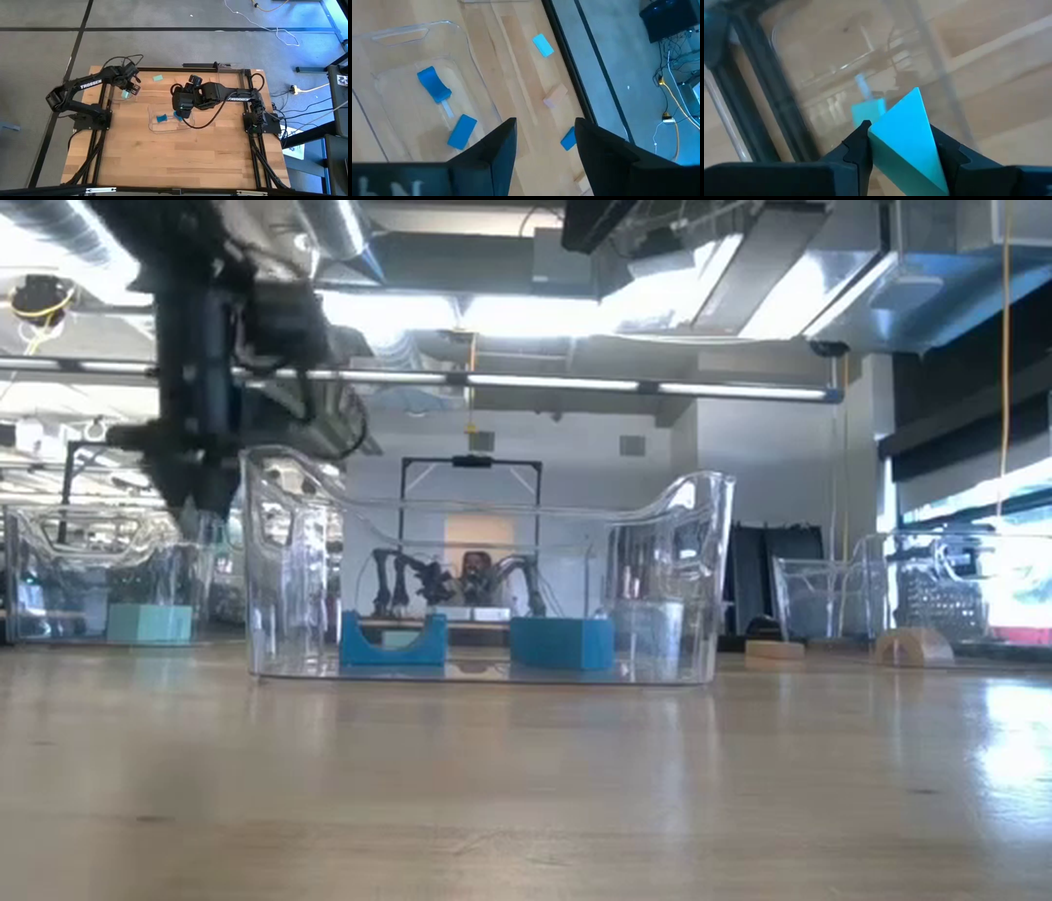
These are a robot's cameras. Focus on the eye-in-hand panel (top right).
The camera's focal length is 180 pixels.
The side offset from the fingertips to the smooth mint-teal block at pixel <908, 138> works out to 2 mm to the right.
